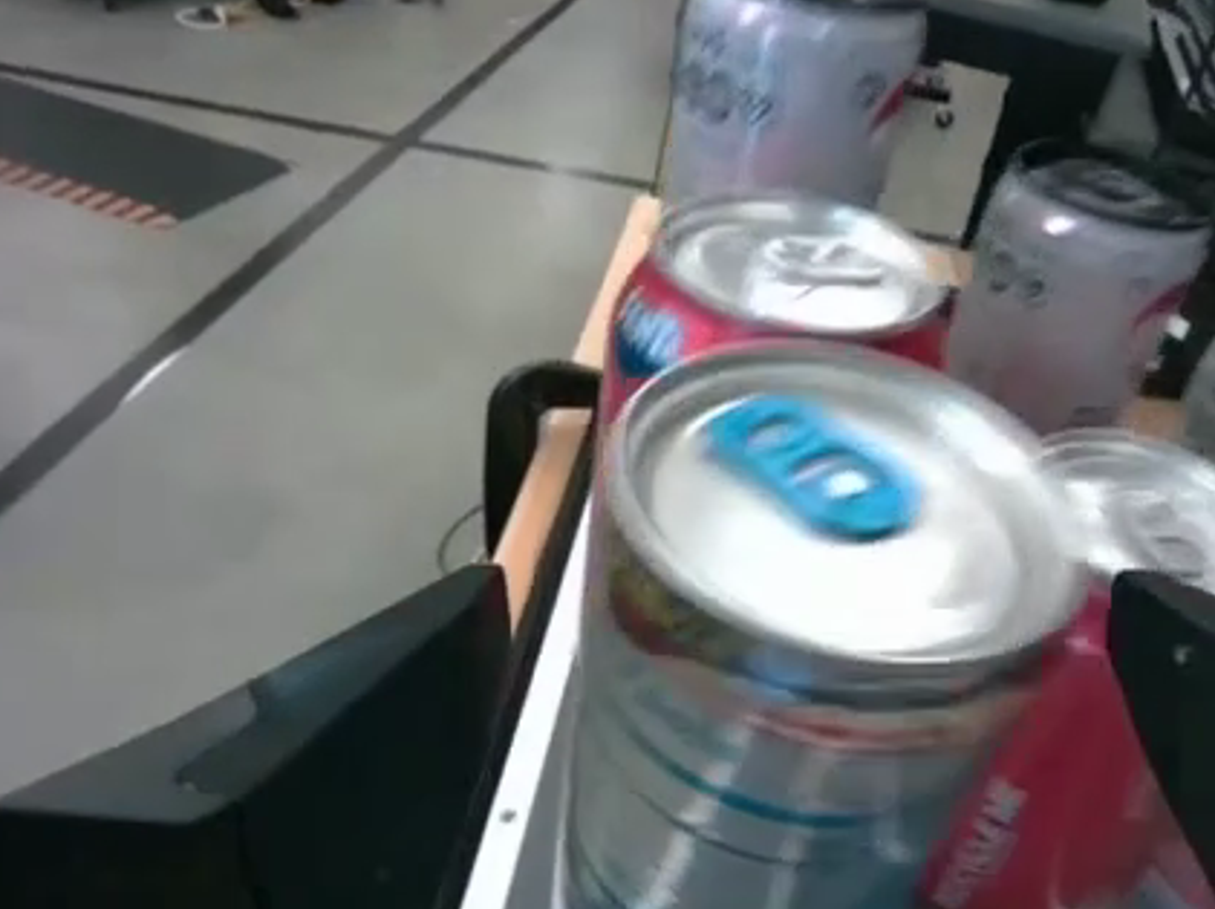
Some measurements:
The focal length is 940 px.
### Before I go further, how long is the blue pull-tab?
about 0.023m

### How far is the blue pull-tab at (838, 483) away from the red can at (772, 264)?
about 0.074m

